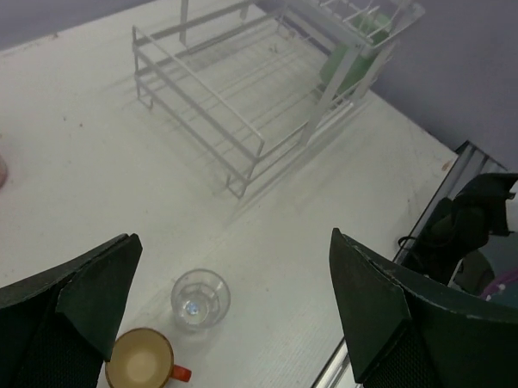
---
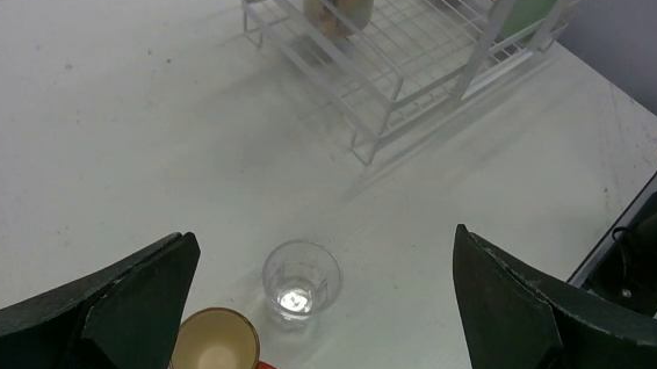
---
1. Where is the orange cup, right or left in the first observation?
left
